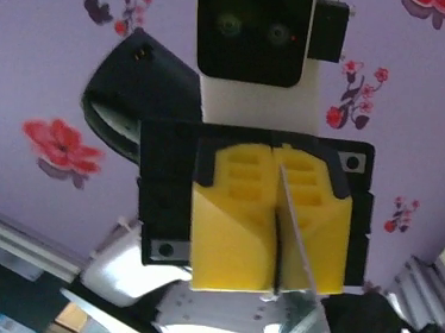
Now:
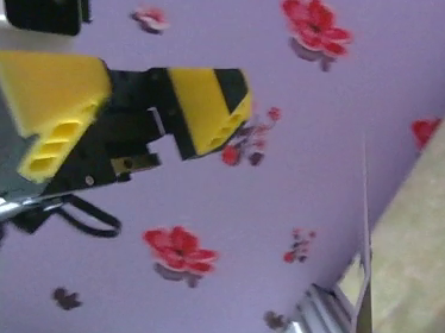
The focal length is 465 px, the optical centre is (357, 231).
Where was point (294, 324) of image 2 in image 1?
[391, 295]
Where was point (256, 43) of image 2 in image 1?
[366, 1]
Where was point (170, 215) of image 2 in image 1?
hidden
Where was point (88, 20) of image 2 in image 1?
moved
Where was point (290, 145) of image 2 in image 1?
[397, 108]
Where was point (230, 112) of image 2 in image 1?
hidden
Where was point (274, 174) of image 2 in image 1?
[378, 138]
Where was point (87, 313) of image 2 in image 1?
hidden
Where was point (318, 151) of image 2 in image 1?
[425, 115]
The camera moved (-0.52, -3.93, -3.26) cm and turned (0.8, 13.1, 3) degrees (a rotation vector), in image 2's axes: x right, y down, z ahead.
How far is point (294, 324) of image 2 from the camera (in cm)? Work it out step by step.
In image 1: (391, 295)
Lens distortion: small
Corrected for the turn = (391, 295) rotated by (-0.8, -13.1, -3) degrees = (288, 303)
Disparity in y = 303 − 324 = -21 px
Pixels from centre = 303 − 231 = 72 px
Depth = (focal length × move down − pixels from centre × move ahead) ÷ disparity = (465 × (-3.93) − 72 × (-3.26)) ÷ (-21) = (-1827.45 − (-234.72)) ÷ (-21) = -1592.73 ÷ (-21) = 75.8 cm
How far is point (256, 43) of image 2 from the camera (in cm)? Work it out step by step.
In image 1: (366, 1)
Lens distortion: small
Corrected for the turn = (366, 1) rotated by (-0.8, -13.1, -3) degrees = (246, 6)
Disparity in y = 6 − 43 = -37 px
Pixels from centre = 6 − 231 = -225 px
Depth = (focal length × move down − pixels from centre × move ahead) ÷ disparity = (465 × (-3.93) − (-225) × (-3.26)) ÷ (-37) = (-1827.45 − 733.5) ÷ (-37) = -2560.95 ÷ (-37) = 69.2 cm
